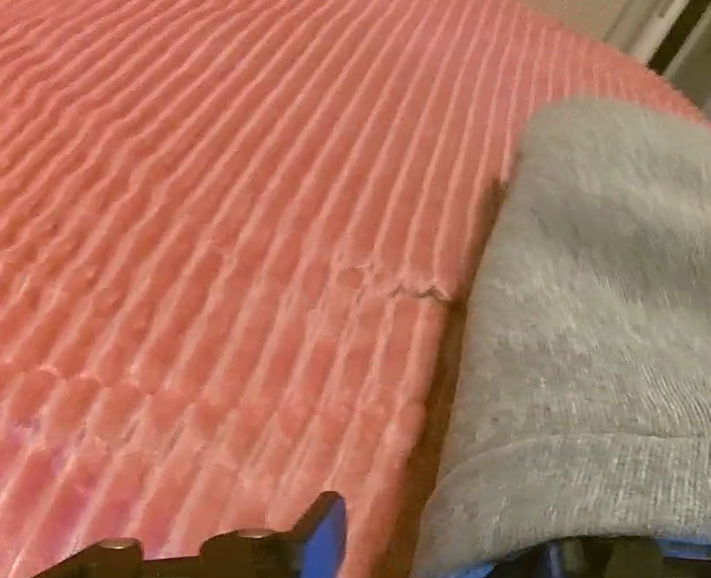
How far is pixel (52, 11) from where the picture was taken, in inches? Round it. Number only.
11

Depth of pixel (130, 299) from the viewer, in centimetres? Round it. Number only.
17

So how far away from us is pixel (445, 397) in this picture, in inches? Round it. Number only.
7

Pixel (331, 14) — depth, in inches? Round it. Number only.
14

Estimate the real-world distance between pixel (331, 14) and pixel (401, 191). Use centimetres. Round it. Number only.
18

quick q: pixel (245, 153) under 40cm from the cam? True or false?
True.

